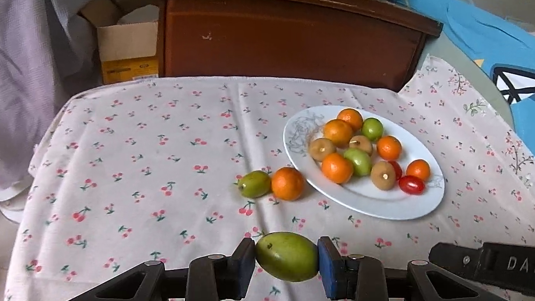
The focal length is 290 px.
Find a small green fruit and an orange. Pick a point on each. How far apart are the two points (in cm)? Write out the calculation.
Small green fruit: at (254, 183), depth ≈ 26.1 cm
Orange: at (286, 183), depth ≈ 26.3 cm
Gap across the image ≈ 2.9 cm
Depth gap = 26.3 − 26.1 = 0.2 cm
Distance = √(gap across the image² + depth gap²) = √(2.9² + 0.2²) = 2.9 cm
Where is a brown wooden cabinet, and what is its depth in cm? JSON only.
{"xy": [288, 34], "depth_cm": 40.8}
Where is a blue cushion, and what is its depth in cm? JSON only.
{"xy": [521, 72], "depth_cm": 29.4}
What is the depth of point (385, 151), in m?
0.337
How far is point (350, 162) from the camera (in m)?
0.292
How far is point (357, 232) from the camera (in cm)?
26.2
